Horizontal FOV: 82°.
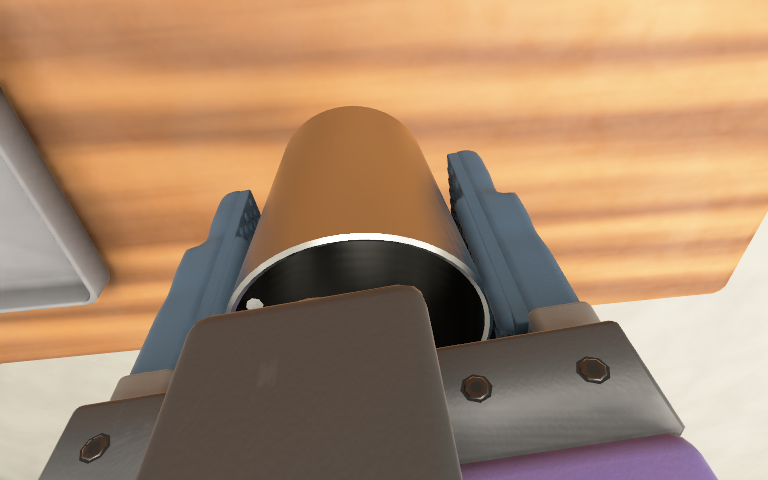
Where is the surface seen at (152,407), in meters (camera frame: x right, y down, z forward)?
(-0.039, 0.028, 0.074)

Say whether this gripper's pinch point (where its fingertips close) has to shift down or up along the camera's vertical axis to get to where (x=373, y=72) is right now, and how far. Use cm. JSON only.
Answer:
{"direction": "up", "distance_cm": 7.6}

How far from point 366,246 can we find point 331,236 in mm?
92

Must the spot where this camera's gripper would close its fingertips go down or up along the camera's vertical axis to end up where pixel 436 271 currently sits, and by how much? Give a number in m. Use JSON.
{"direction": "down", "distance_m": 0.023}

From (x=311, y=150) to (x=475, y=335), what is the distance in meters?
0.071

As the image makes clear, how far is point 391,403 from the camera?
0.043m

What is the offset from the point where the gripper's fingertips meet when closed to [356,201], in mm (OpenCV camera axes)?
(4, 4, -57)

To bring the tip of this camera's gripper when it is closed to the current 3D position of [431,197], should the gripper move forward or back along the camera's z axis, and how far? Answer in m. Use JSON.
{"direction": "back", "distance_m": 0.041}

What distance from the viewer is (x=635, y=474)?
54 millimetres

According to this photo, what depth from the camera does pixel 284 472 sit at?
0.040 m

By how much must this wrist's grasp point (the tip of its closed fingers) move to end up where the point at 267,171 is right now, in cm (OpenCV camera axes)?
(-6.0, -2.9, 10.7)

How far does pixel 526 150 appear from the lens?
0.268 m

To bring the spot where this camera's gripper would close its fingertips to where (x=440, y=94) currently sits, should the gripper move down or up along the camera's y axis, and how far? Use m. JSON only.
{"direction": "up", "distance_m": 0.068}

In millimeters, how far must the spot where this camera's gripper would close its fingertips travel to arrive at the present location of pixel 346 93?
106

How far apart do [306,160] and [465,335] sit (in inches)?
2.64

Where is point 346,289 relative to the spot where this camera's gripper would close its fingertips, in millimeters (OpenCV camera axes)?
(-4, 31, 5)

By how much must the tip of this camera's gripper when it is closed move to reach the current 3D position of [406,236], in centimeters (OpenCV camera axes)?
(1.5, 1.2, -6.6)

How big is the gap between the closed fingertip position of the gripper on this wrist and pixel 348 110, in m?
0.033

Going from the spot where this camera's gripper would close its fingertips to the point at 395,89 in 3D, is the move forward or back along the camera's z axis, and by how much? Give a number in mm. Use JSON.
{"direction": "forward", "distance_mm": 83}

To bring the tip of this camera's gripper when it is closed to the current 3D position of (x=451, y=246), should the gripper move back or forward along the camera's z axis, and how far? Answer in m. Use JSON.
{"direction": "back", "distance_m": 0.059}
